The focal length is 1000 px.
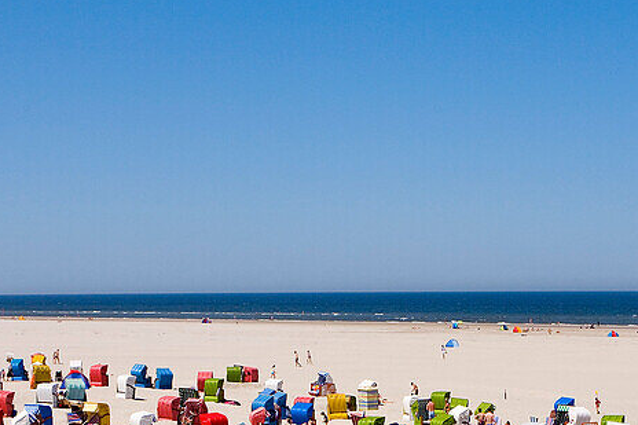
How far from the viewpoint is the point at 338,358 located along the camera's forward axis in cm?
6472

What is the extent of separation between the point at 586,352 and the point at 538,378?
17660 millimetres

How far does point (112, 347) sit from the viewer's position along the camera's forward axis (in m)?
72.0

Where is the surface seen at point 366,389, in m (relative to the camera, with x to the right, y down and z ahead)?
(1.90, 7.10, 39.37)

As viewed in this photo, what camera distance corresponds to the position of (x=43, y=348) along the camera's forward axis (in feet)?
233

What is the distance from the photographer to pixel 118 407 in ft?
128

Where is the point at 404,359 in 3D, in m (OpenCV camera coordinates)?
(5.55, 9.52, 63.59)

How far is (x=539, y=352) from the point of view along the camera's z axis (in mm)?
67788

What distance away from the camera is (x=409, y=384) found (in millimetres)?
49954

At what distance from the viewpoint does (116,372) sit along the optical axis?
179ft

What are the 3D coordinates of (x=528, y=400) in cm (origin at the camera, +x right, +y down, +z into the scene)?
(909, 818, 4242)

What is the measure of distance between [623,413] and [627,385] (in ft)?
31.9

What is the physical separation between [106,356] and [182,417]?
31019mm

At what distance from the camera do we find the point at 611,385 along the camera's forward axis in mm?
47814

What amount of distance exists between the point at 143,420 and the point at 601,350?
152 feet

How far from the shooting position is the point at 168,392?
4517cm
